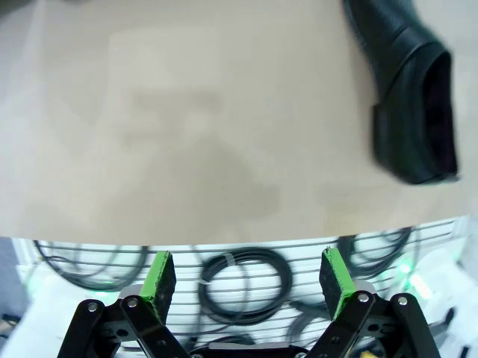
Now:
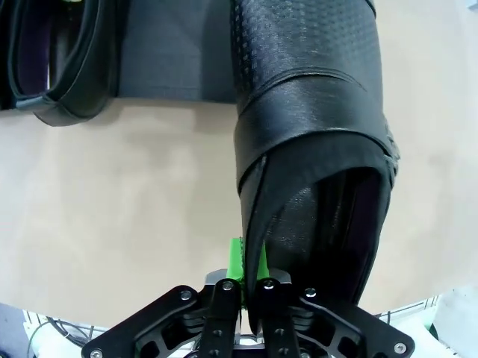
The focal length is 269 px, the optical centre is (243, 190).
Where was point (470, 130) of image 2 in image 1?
out of view
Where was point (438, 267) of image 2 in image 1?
[473, 178]
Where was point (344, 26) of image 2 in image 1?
out of view
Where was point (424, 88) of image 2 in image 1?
out of view
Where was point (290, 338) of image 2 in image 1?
on the gripper
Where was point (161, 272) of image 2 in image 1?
[152, 160]
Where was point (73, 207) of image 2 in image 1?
[53, 96]
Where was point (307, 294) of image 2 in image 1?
on the gripper
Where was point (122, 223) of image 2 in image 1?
[106, 103]
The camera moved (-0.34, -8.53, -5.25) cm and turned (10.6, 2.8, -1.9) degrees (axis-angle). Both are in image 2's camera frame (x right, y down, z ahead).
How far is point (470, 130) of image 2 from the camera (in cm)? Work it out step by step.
In image 1: out of view, so can't triangulate
Depth ~ 35.8 cm
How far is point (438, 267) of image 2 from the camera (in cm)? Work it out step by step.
In image 1: (473, 178)
Lens distortion: too large to triangulate
Depth ~ 37.7 cm
